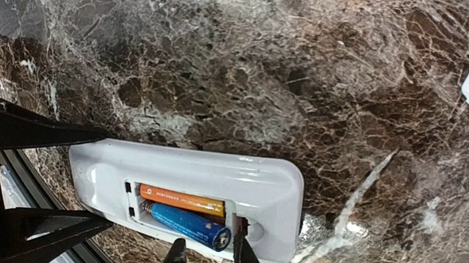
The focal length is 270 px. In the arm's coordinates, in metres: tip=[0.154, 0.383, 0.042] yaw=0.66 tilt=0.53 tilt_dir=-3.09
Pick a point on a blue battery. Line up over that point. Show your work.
Blue battery: at (201, 230)
Going straight down, the gripper lands at: (221, 235)
Gap right in the image ≈ -0.007 m
Gap up in the image ≈ 0.002 m
Image right, in the arm's axes = (cos(yaw), sin(yaw)) = (cos(0.66), sin(0.66)) = (0.790, 0.613)
Image up, in the arm's axes = (-sin(yaw), cos(yaw)) = (-0.613, 0.790)
Move = gap right × image right + gap up × image up = -0.007 × (0.790, 0.613) + 0.002 × (-0.613, 0.790) = (-0.007, -0.003) m
Goal = tip + move = (0.154, 0.383) + (-0.007, -0.003) = (0.147, 0.380) m
Distance to move = √((-0.007)² + (-0.003)²) = 0.008 m
Lined up to begin with (within 0.02 m)? 0.008 < 0.02, so yes
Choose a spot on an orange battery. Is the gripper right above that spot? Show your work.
Orange battery: at (210, 206)
Going straight down, the gripper lands at: (221, 235)
Gap right in the image ≈ -0.005 m
Gap up in the image ≈ 0.011 m
Image right, in the arm's axes = (cos(yaw), sin(yaw)) = (cos(0.66), sin(0.66)) = (0.790, 0.613)
Image up, in the arm's axes = (-sin(yaw), cos(yaw)) = (-0.613, 0.790)
Move = gap right × image right + gap up × image up = -0.005 × (0.790, 0.613) + 0.011 × (-0.613, 0.790) = (-0.011, 0.006) m
Goal = tip + move = (0.154, 0.383) + (-0.011, 0.006) = (0.143, 0.389) m
Distance to move = √((-0.011)² + 0.006²) = 0.013 m
Lined up (within 0.02 m)? 0.013 < 0.02, so yes
